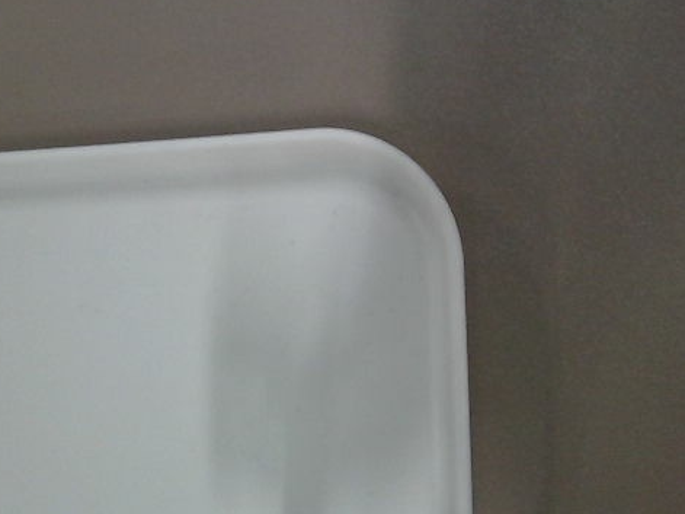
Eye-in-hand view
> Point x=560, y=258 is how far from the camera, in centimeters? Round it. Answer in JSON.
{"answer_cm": 16}
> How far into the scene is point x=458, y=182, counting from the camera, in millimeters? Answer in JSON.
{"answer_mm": 170}
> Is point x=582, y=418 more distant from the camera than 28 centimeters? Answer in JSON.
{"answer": false}
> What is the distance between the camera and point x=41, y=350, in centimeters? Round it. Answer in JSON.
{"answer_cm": 19}
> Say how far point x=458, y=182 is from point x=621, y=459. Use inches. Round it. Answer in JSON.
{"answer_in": 3}
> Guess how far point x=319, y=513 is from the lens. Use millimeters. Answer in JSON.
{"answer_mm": 173}
